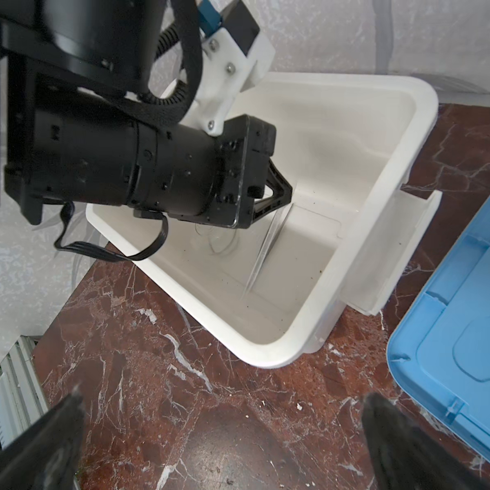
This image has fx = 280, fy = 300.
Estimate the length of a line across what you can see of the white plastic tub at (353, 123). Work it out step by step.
Actual size ≈ 23.4 cm
Opposite edges: (223, 343), (388, 76)
Apparent size = √((388 - 223)² + (343 - 76)²) = 314 px
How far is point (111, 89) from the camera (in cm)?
12.6
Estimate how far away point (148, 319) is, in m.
0.468
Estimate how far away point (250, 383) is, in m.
0.349
